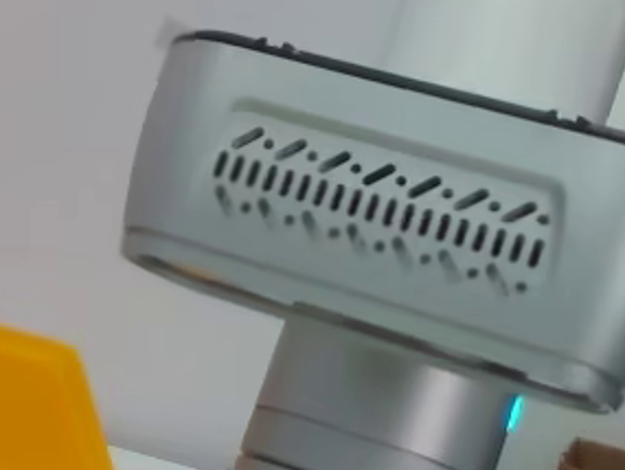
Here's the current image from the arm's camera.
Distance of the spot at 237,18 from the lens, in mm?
Estimated at 839mm.
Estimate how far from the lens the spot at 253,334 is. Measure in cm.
About 85cm from the camera.
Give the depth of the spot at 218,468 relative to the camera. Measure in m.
It's roughly 0.86m from the lens.
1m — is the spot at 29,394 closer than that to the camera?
yes
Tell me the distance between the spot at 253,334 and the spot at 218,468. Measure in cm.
Around 9cm, point to point.
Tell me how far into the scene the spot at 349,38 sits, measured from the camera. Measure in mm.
That's 832mm.
